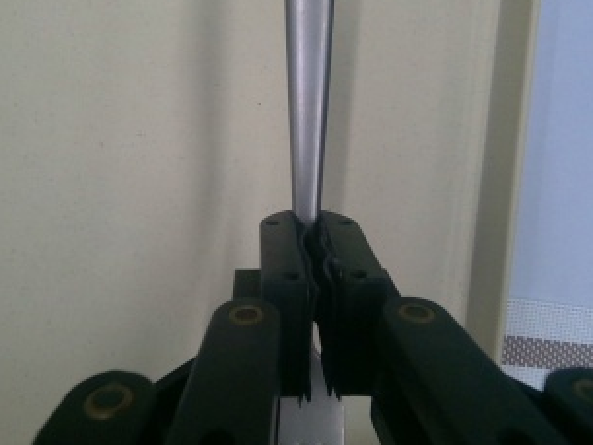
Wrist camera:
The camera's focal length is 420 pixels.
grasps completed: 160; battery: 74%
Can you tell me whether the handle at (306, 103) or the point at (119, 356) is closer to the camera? The handle at (306, 103)
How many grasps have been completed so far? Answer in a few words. 160 grasps
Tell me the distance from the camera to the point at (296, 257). 8.2 cm
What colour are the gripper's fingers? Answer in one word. Black
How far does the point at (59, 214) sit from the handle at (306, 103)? 10.5 cm
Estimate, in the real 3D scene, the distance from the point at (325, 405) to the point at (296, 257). 3.5 cm
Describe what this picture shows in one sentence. A robot gripper's two fingers are closed around a slim, shiny metal utensil handle in front of a plain cream-coloured surface.
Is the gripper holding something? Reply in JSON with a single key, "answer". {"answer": "yes"}
